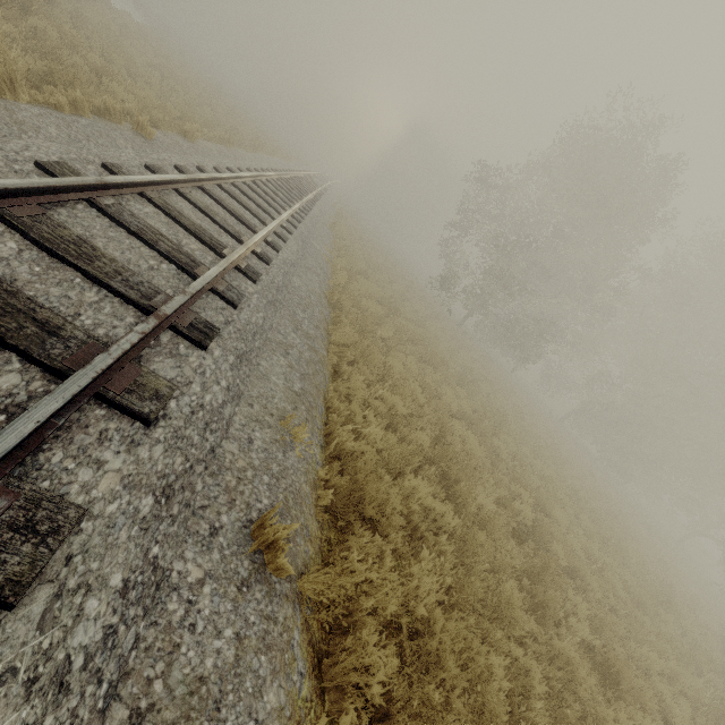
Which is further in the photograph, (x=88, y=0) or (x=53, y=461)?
(x=88, y=0)

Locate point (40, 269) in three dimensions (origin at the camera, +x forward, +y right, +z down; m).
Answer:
(2.91, -2.59, -0.75)

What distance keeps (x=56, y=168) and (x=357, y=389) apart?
16.4ft

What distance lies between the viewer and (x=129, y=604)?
6.12 ft

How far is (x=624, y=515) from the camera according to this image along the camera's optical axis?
1962cm

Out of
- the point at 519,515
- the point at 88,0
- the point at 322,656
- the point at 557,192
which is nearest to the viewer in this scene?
the point at 322,656

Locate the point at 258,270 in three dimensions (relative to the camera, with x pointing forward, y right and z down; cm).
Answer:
(639, -183, -163)

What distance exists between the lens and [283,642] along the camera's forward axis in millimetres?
2398

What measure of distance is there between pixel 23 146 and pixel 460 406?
10783 mm

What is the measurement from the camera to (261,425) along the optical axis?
3.71 metres

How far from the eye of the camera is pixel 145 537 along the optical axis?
211 centimetres

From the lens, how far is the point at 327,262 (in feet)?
40.1

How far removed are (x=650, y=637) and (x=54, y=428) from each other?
11.8 m

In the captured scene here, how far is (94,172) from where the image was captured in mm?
4703

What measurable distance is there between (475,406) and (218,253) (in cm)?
1007

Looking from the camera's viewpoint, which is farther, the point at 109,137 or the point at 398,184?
the point at 398,184

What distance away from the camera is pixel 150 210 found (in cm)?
506

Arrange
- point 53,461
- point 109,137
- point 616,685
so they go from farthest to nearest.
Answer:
point 109,137, point 616,685, point 53,461

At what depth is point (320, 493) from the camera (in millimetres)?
3965

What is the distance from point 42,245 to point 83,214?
40.0 inches

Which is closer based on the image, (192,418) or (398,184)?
(192,418)
